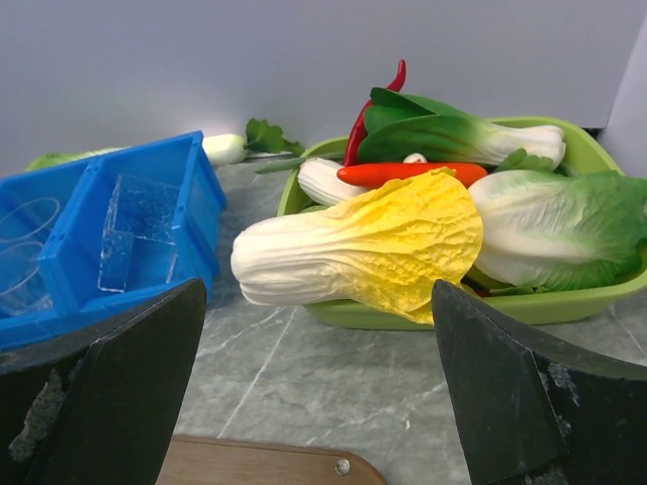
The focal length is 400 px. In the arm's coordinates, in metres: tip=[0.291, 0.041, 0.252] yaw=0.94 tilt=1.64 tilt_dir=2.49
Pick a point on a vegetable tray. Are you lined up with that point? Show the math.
Vegetable tray: at (566, 304)
Going straight down, the gripper lands at: (386, 470)
Error right in the image: about 0.167 m
Error up in the image: about 0.101 m
Image right, in the arm's axes = (cos(yaw), sin(yaw)) = (cos(0.94), sin(0.94)) = (0.590, 0.808)
Image up, in the arm's axes = (-sin(yaw), cos(yaw)) = (-0.808, 0.590)
Move = error right * image right + error up * image up = 0.167 * (0.590, 0.808) + 0.101 * (-0.808, 0.590) = (0.017, 0.195) m
New position = tip + move = (0.291, 0.041) + (0.017, 0.195) = (0.308, 0.236) m
Length of the move = sqrt(0.017^2 + 0.195^2) = 0.196 m
Lined up (within 0.02 m)? 0.196 >= 0.02, so no
